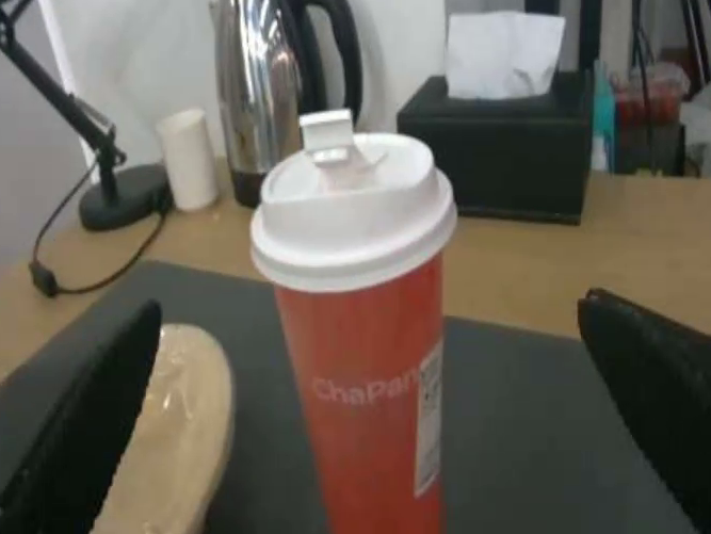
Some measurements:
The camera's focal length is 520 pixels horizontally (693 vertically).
**Question:** Which sits closer to the camera, point <552, 149> or the smooth-lidded cylinder at <366, 372>, in this frame?
**Answer:** Going with the smooth-lidded cylinder at <366, 372>.

**Question:** From where this photo was taken, how far away is point <328, 89>?
**Answer:** I'd say 0.721 metres.

**Question:** Compare the depth of point <629, 17> and point <199, 178>; which is closer to the camera?
**Answer:** Point <199, 178> sits closer.

**Question:** For point <354, 107> and point <491, 352>, whose distance to the camera is larger?
**Answer:** Point <354, 107> lies farther out.

**Question:** Is it more than 0.3 metres from the camera to point <524, 332>?
**Answer:** yes

**Question:** Please give distance of point <552, 149> from the smooth-lidded cylinder at <366, 372>.
**Answer:** approx 0.403 metres

**Question:** Estimate how far point <354, 107> lies from point <328, 89> in the physical scene.
**Answer:** The distance is about 0.065 metres.

